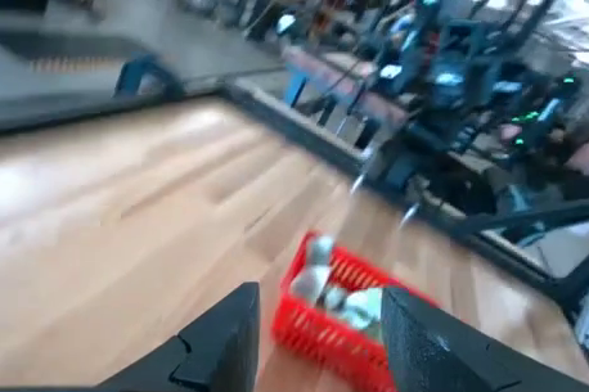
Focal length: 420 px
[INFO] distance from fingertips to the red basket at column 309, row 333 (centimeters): 23
